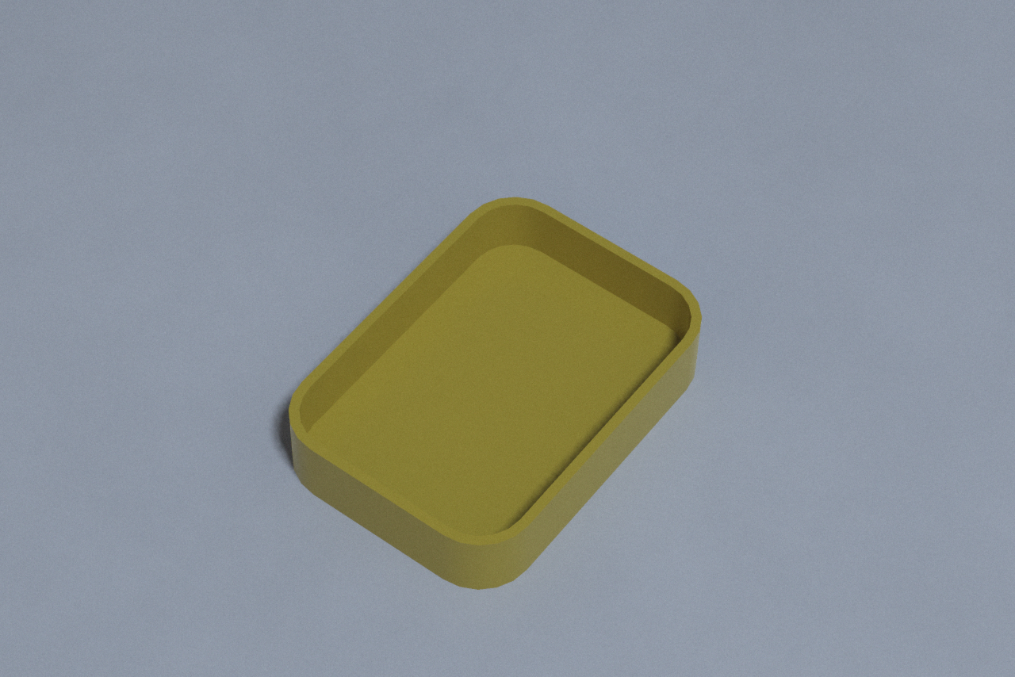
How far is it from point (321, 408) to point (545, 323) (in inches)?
2.34

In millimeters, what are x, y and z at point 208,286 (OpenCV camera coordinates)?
(-73, -13, 644)

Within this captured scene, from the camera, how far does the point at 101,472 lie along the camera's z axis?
0.611 m

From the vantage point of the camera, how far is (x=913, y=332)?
25.17 inches

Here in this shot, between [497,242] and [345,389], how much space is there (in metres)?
0.057

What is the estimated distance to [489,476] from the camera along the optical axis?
1.994ft

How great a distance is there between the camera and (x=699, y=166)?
0.671 meters

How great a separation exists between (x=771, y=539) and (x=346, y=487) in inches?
3.82

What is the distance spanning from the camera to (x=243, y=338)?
63.5cm

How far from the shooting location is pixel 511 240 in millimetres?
649

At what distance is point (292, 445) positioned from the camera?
60.4cm

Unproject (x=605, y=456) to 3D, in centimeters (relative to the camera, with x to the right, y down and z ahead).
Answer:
(2.2, 2.7, 60.2)

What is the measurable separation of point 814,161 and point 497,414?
115 millimetres

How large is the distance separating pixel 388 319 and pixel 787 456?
98mm

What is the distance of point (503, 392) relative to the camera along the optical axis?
623 mm

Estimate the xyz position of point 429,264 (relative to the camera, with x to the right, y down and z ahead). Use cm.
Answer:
(-1.8, -1.8, 62.6)

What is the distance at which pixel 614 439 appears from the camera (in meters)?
0.601

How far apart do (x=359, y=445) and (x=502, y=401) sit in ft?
0.117

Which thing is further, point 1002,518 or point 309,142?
point 309,142

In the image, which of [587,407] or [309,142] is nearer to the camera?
[587,407]
